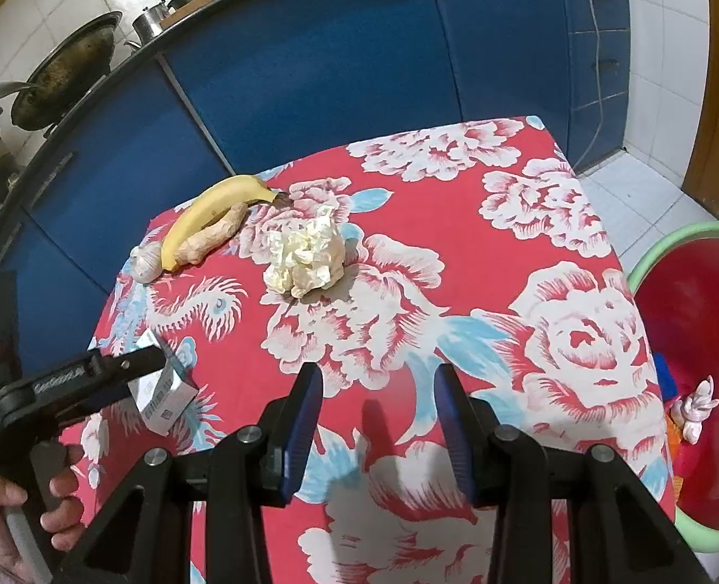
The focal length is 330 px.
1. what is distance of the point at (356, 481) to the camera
147 mm or so.
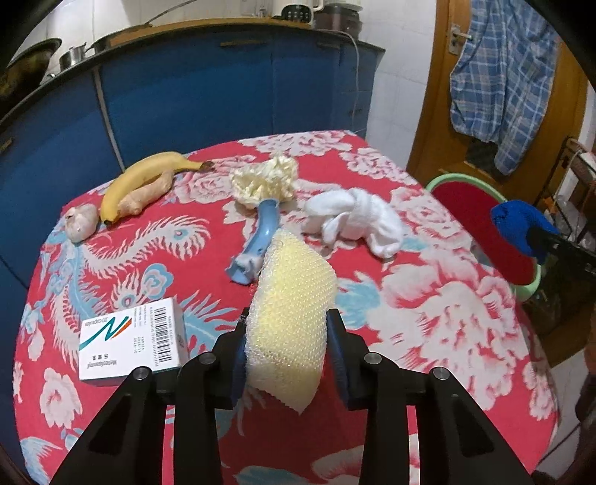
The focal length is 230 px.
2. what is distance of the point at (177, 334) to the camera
124 mm or so.
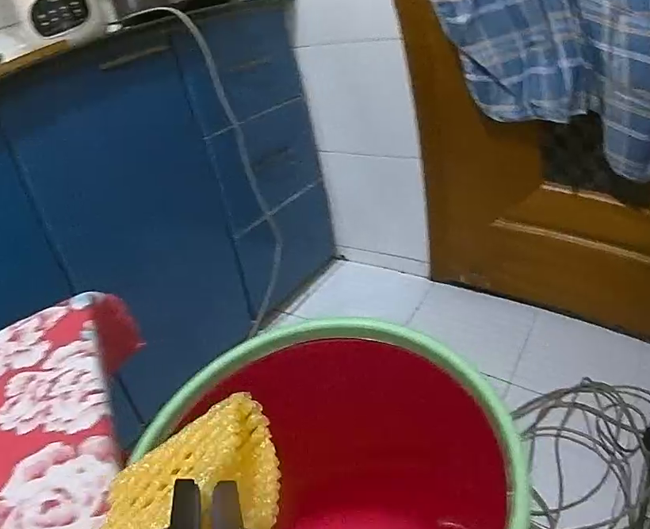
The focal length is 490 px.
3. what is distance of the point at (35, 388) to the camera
316 mm or so.
